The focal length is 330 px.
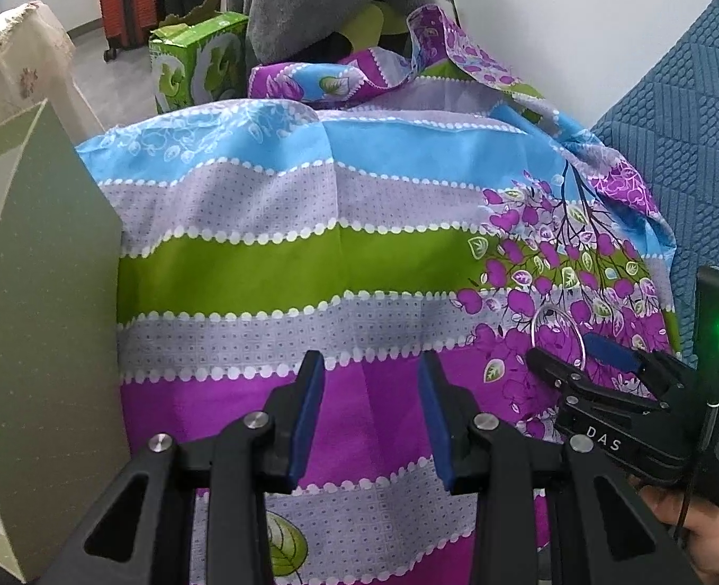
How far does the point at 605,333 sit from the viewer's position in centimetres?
23.3

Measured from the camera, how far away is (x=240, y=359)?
6.26 inches

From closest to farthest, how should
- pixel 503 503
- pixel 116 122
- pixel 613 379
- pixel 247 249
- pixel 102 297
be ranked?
pixel 503 503 < pixel 102 297 < pixel 247 249 < pixel 613 379 < pixel 116 122

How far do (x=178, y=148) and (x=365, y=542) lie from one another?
0.277 m

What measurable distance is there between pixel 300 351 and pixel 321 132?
165 mm

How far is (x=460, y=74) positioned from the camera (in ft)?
1.268

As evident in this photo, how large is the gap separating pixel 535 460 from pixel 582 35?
567 millimetres

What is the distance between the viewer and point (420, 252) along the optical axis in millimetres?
196

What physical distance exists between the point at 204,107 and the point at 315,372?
0.247m

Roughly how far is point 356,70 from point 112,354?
1.322ft

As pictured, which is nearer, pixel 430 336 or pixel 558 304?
pixel 430 336

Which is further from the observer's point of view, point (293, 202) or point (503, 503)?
point (293, 202)

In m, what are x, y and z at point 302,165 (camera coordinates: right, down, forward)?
(-0.040, -0.087, 0.210)

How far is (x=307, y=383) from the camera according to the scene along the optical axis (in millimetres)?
95

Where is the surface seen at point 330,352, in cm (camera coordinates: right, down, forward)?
(-1.5, 3.0, 16.3)

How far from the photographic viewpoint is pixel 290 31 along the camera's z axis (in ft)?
1.225

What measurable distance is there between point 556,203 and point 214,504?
0.352m

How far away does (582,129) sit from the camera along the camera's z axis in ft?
0.927

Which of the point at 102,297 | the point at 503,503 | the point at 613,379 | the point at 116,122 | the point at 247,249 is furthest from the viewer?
the point at 116,122

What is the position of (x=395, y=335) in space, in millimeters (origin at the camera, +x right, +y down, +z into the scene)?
(19, 23, 173)

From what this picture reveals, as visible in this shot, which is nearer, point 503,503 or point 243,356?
point 503,503

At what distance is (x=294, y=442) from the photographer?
7.3cm

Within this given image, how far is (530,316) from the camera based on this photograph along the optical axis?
217 mm
